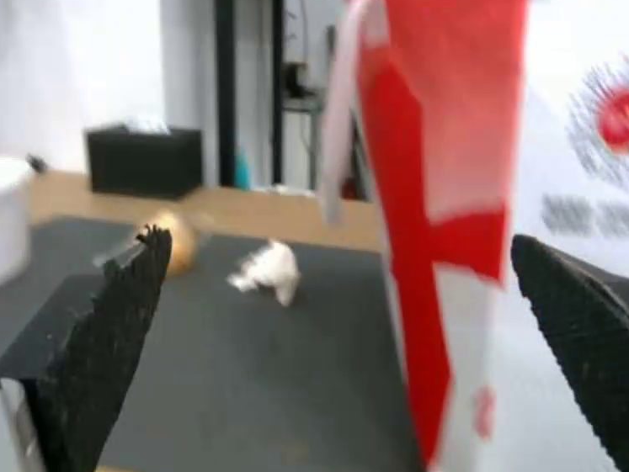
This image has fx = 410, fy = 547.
From the lens, pixel <601, 296> is about 9.1 cm away.
From the camera's viewpoint, the closer of pixel <437, 294> and pixel <614, 346> is pixel <614, 346>.
Between pixel <48, 265> and pixel <82, 87>, the one closer to the camera is pixel <48, 265>.
The distance of pixel <82, 87> from pixel <48, 265> is about 50.1 cm.
From the viewpoint of this photo, pixel <295, 212> is 78.7 cm away.
From the lens, pixel <453, 310> is about 23.4 cm away.
